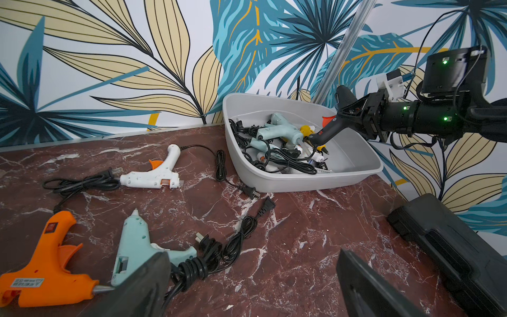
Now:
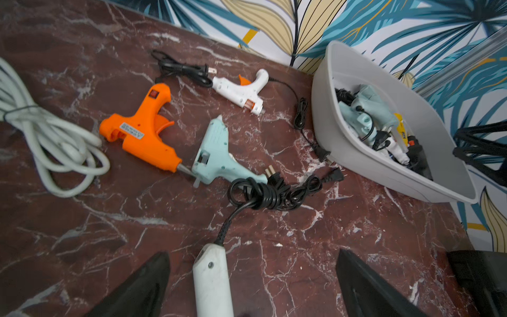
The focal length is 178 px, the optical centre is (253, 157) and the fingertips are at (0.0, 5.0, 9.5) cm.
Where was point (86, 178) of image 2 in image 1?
out of view
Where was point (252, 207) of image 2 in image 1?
[181, 290]
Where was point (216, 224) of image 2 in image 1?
out of view
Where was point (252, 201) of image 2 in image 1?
[178, 285]
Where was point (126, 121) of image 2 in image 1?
[19, 275]
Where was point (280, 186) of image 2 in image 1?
[208, 250]
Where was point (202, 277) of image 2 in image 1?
out of view
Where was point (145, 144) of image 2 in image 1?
[47, 288]
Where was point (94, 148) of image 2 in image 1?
out of view
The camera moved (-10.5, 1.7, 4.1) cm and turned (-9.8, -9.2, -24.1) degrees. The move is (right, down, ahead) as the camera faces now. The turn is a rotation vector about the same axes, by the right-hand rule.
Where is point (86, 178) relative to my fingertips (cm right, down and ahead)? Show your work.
Same point in image 1: out of view, so can't triangulate
Estimated depth ≈ 20.0 cm
Right of the camera ≈ -18.8 cm
Down from the camera ≈ 2.2 cm
Offset = (right, down, depth) - fingertips = (-18.8, 2.2, 20.0) - (0.0, 5.0, 9.5) = (-18.8, -2.8, 10.5) cm
Between the fingers? no
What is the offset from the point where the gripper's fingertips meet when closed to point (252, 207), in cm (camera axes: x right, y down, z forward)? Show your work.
Same point in image 1: (181, 290)
Lens distortion: small
Corrected for the turn = (181, 290) rotated by (9.8, 9.2, 24.1) degrees = (182, 214)
Shift in x = 182 - 252 = -70 px
Pixels from centre = 182 - 253 = -71 px
Depth = (focal length * move right - pixels from centre * move ahead) / shift = (178 * (-10.5) - (-71) * 4.1) / (-70) = (-1869 - (-291.1)) / (-70) = -1577.9 / (-70) = 22.5 cm
Right of the camera ≈ -0.2 cm
Down from the camera ≈ 5.9 cm
Offset = (right, down, depth) - fingertips = (-0.2, 5.9, 22.5) - (0.0, 5.0, 9.5) = (-0.2, 0.9, 13.0) cm
Between the fingers? no
